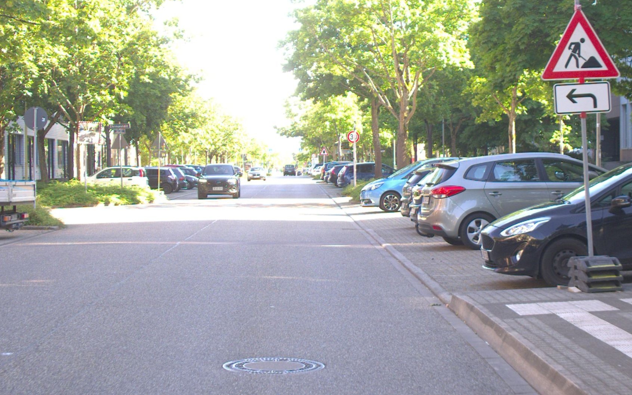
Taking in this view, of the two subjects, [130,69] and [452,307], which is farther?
[130,69]

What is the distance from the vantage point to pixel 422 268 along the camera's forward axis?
18356 mm

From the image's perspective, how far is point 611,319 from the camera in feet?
35.8

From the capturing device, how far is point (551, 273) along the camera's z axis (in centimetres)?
1478

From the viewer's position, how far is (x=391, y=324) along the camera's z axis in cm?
1222

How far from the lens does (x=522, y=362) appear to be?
32.0 ft

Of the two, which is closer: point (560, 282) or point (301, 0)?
point (560, 282)

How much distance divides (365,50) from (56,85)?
14763 millimetres

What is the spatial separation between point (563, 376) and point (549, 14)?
59.0 ft

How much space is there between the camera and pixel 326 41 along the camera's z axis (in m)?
63.2

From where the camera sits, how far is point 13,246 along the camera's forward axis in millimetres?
24117

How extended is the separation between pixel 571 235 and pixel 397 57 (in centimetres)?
4233

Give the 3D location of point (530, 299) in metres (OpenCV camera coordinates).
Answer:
(2.14, 1.01, 12.81)

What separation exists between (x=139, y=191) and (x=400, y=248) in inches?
1272

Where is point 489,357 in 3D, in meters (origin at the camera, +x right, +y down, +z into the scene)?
(1.40, 1.29, 10.36)

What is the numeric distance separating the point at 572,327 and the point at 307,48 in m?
42.8

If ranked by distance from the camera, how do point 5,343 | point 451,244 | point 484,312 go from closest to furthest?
point 5,343 < point 484,312 < point 451,244

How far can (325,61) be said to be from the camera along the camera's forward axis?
2162 inches

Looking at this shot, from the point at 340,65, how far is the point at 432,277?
40.4 metres

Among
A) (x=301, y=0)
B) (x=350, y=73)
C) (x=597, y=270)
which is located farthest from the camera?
(x=350, y=73)

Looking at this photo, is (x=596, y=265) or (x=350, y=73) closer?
(x=596, y=265)

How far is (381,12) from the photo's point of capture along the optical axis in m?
52.8

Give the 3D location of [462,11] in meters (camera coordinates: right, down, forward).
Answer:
(5.37, -6.82, 47.03)
